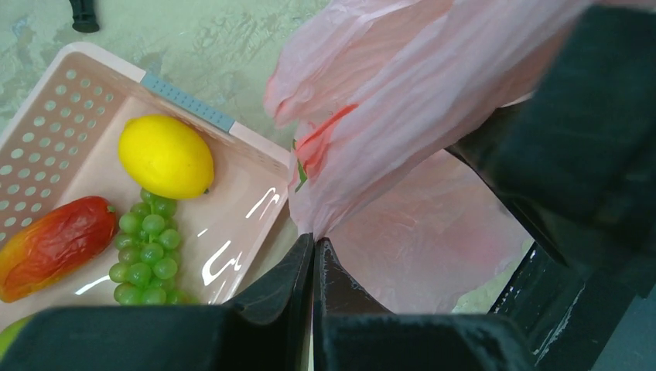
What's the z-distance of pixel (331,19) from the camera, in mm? The camera is 148 mm from pixel (331,19).
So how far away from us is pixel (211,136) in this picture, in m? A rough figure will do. Roughly 0.31 m.
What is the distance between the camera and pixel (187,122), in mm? It's roughly 302 mm from the lens.
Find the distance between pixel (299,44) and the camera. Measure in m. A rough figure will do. It's about 0.16 m away.
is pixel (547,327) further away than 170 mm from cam yes
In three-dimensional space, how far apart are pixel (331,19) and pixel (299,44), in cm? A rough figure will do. It's about 2 cm.
